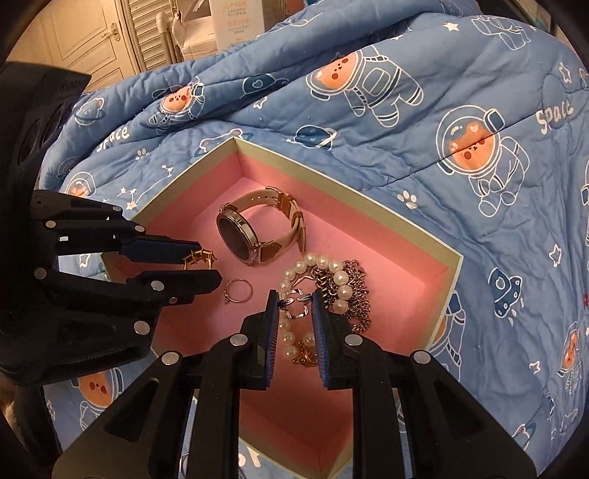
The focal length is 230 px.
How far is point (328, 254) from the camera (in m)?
0.17
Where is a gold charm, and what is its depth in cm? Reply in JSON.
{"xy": [203, 255], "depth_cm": 14.5}
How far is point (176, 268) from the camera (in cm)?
16.3
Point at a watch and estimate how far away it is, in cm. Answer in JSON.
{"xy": [236, 231], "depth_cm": 14.5}
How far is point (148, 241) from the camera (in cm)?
11.9
